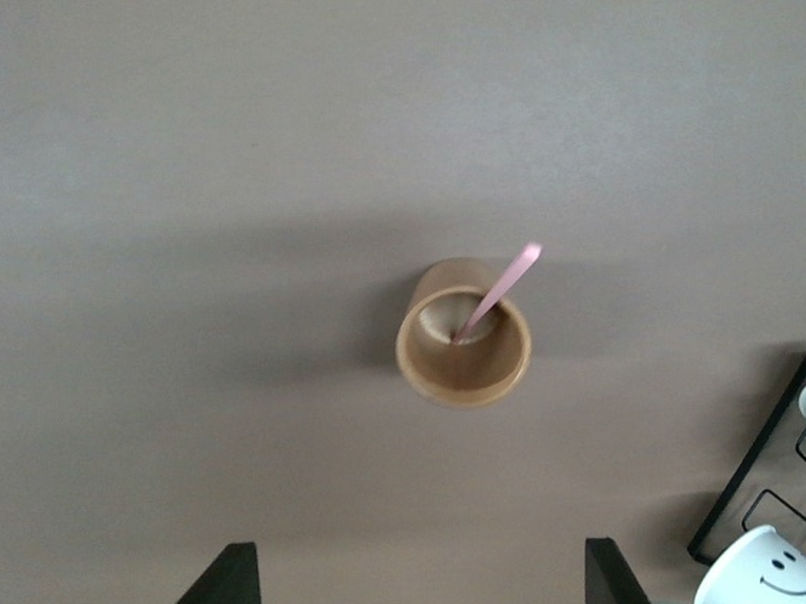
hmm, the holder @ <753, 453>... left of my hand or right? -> right
